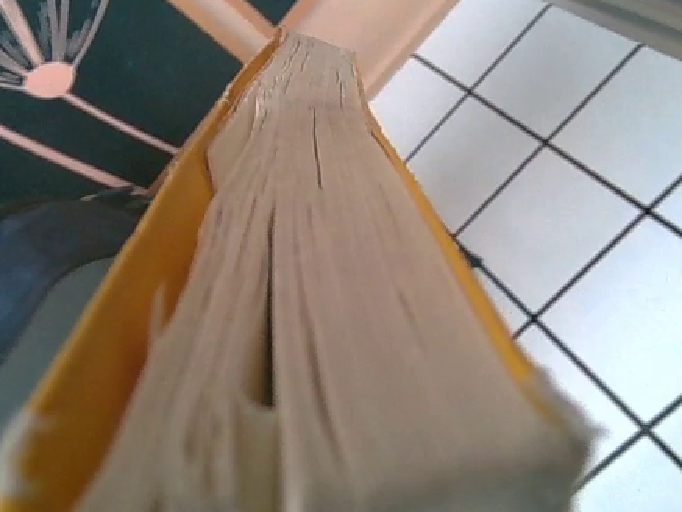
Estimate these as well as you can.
At what distance from the camera does the point at x=651, y=403 appear?
A. 19.8 centimeters B. 36.6 centimeters
Answer:
B
depth from camera for the point at x=397, y=42
A. 36.1 centimeters B. 11.5 centimeters C. 20.4 centimeters D. 63.8 centimeters
Answer:
D
Which object has the greater depth, the point at x=628, y=405 or the point at x=100, y=175?
A. the point at x=100, y=175 B. the point at x=628, y=405
Answer:
A
Seen from the camera, which is farther off, the point at x=667, y=456 or the point at x=133, y=105?
A. the point at x=667, y=456 B. the point at x=133, y=105
Answer:
B
i need the depth for the point at x=567, y=263
A. 92.1 centimeters B. 43.4 centimeters C. 20.5 centimeters D. 195.3 centimeters
Answer:
B
Distance of the point at x=567, y=263 relative to the point at x=628, y=405?
A. 29.5 centimeters B. 10.5 centimeters C. 6.3 centimeters D. 17.6 centimeters
Answer:
B
how far is it the point at x=397, y=42 to the point at x=133, y=105
A. 59.4 centimeters B. 27.0 centimeters C. 12.3 centimeters
Answer:
B
How far does the point at x=651, y=403 sit from the point at x=100, y=175?
A. 29.8 centimeters B. 17.9 centimeters C. 49.4 centimeters
Answer:
C
